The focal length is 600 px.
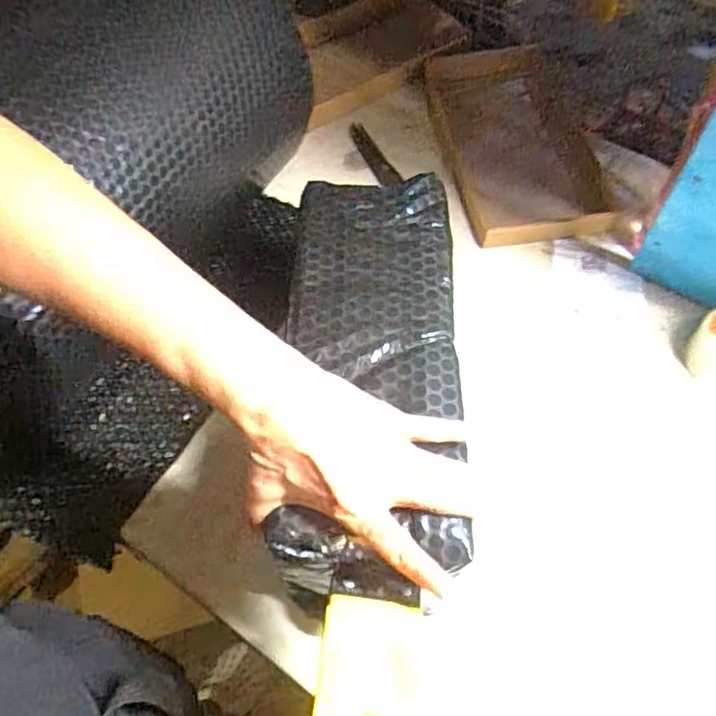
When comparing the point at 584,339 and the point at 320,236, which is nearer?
the point at 320,236

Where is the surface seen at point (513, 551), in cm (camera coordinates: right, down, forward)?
(14.6, 18.2, 56.1)

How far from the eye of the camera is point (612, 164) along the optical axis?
2.599ft

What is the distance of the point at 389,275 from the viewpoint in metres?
0.468

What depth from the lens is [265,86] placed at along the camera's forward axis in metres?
0.593

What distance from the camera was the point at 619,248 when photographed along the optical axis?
719mm

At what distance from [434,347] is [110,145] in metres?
0.308

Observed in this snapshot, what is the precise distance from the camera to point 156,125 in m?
0.507

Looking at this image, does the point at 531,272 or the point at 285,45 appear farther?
the point at 531,272

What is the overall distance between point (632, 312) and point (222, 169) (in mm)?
469

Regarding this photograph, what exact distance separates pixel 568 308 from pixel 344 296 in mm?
330

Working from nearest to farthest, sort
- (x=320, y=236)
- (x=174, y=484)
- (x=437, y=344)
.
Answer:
(x=437, y=344), (x=320, y=236), (x=174, y=484)

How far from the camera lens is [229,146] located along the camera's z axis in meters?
0.574

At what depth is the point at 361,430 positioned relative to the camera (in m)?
0.358

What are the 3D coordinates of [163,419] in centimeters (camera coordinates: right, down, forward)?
(-19.5, 6.1, 59.9)

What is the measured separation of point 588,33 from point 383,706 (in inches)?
37.74

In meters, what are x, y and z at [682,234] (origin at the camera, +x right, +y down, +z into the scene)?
(0.316, -0.120, 0.580)

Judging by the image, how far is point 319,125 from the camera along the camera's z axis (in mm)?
849

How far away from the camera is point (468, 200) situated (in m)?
0.774

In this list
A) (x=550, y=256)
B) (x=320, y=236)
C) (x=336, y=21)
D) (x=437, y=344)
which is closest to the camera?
(x=437, y=344)

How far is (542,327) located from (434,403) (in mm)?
309

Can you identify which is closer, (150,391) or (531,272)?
(150,391)

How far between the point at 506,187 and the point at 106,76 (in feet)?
1.611
